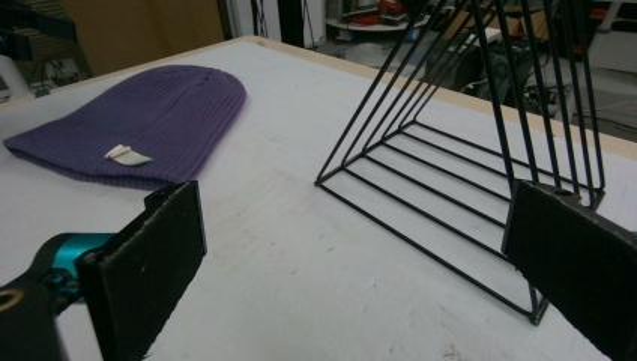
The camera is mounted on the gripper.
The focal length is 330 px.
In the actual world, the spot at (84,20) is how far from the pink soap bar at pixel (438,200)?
No pink soap bar in view
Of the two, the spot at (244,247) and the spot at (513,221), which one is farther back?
The spot at (244,247)
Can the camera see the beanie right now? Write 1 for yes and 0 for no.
1
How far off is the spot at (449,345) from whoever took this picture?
Approx. 18.4 centimeters
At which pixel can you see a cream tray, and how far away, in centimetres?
No cream tray visible
